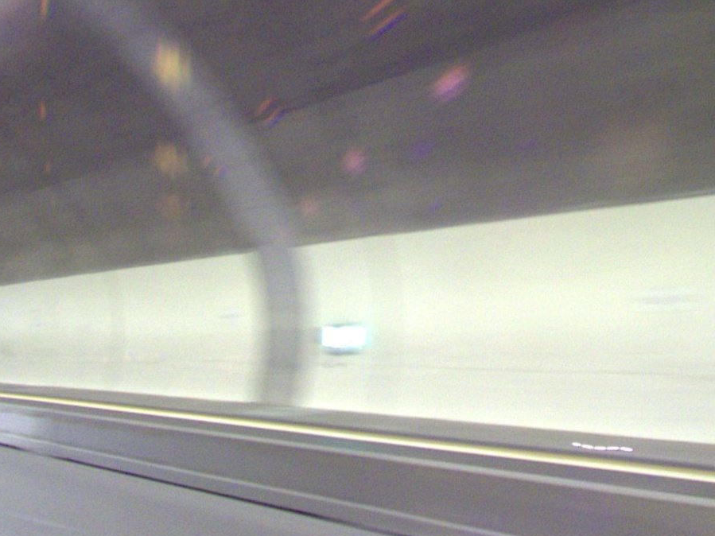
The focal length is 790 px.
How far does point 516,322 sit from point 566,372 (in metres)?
1.15

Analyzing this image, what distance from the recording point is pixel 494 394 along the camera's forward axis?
11.6 metres

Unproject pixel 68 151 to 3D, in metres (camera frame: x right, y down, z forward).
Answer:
(-6.35, -2.48, 18.90)

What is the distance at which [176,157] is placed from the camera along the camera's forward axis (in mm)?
16458

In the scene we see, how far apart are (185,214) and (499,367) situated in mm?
8429

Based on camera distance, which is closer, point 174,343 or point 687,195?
point 687,195

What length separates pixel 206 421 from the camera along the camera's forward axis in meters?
13.4

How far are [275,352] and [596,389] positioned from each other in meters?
7.36

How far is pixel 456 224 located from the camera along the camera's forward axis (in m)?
12.2

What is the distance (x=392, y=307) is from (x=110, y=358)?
10.4m

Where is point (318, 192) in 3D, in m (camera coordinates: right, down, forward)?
(-0.65, -1.26, 14.21)

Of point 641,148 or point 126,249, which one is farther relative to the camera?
point 126,249

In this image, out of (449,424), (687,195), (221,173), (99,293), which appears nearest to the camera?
(687,195)

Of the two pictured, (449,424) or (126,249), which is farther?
(126,249)

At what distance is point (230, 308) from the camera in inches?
680

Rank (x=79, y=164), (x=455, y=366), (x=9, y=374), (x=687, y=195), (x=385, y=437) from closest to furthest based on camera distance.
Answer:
(x=687, y=195) < (x=385, y=437) < (x=455, y=366) < (x=79, y=164) < (x=9, y=374)

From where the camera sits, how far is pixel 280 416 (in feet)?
42.6

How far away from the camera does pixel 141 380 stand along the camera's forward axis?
19.6 metres

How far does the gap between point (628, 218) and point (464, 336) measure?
11.1 ft

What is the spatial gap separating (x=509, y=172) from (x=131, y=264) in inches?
464

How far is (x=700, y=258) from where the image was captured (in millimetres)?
9406

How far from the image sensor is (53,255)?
22907mm

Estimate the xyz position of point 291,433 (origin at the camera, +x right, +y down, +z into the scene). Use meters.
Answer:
(-0.91, 2.28, 11.36)
